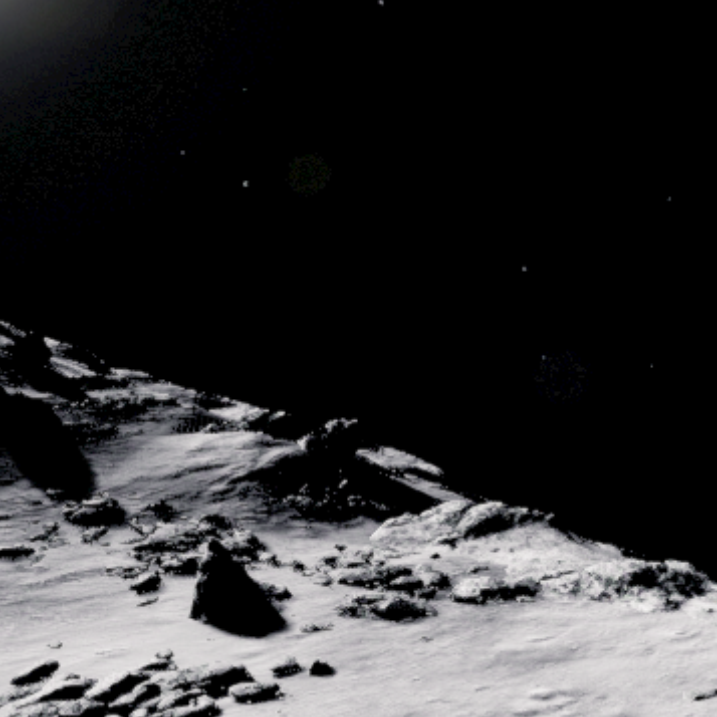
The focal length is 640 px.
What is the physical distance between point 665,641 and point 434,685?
719 centimetres

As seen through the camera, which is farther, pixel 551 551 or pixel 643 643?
pixel 551 551

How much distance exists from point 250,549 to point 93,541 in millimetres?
7546

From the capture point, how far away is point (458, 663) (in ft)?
57.4

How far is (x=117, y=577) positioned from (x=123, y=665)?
9.73 metres

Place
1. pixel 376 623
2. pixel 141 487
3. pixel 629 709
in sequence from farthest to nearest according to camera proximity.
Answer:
pixel 141 487 > pixel 376 623 > pixel 629 709

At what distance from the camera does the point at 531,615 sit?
72.0ft

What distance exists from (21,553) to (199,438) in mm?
17625

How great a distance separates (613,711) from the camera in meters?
13.9

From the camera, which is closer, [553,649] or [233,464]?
[553,649]

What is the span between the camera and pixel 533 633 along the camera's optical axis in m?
20.0

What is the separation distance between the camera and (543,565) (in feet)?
90.6

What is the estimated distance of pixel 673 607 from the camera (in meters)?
21.9

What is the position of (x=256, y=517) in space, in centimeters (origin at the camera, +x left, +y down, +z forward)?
(516, 822, 3645)

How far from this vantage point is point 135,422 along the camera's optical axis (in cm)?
5157

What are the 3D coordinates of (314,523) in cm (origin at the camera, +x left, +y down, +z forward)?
(209, 859, 3634)

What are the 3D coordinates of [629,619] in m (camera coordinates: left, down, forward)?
(-8.67, 8.15, 20.99)

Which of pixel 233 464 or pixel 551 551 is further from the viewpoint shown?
pixel 233 464

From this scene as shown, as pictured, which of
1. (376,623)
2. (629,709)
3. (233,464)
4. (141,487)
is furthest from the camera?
(233,464)

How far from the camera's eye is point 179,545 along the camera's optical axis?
31502 mm

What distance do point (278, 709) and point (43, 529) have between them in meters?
23.5

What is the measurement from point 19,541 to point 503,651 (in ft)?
78.6

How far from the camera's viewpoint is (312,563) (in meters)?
28.5
